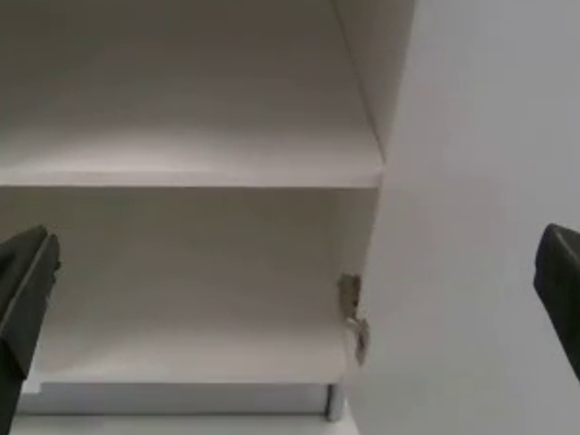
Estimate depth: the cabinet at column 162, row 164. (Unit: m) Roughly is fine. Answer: 0.57
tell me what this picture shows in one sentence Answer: an open white cabinet with bare shelves and a metal hinge on the right, seen between two dark gripper fingers.
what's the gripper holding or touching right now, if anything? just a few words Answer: nothing, it's empty
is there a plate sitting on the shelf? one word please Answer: no
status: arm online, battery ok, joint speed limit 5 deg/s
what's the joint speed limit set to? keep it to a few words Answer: 5 deg/s
